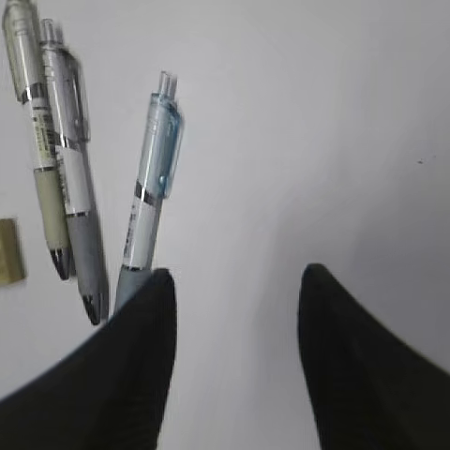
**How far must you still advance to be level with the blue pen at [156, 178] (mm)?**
101 millimeters

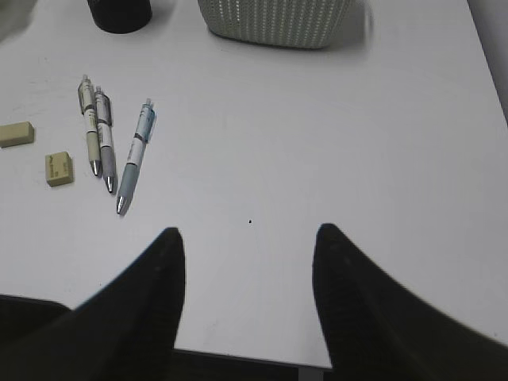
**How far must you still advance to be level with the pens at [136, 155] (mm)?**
265 millimeters

